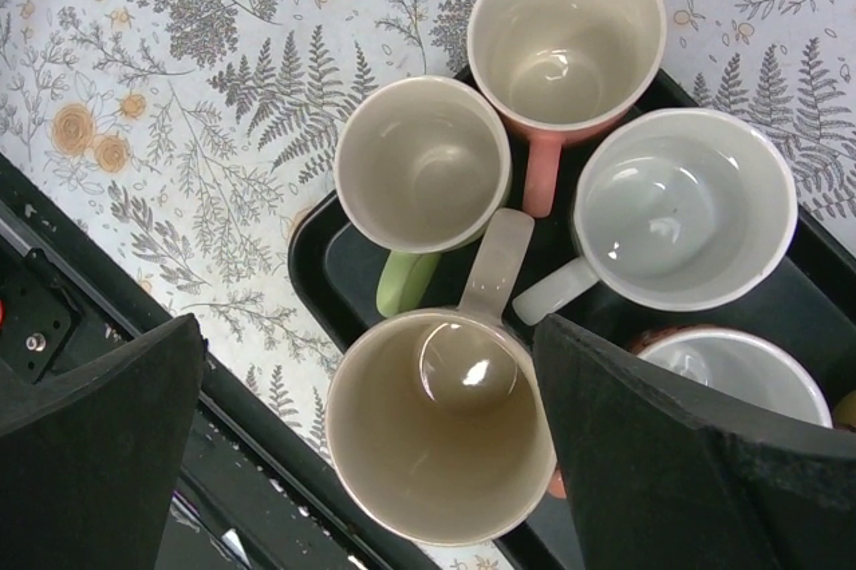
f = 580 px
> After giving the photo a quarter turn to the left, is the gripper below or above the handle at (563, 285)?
below
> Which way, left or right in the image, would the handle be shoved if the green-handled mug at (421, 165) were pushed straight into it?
right
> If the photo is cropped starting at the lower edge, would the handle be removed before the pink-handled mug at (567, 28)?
yes
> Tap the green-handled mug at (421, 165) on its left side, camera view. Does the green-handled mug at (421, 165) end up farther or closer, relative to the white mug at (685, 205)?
closer
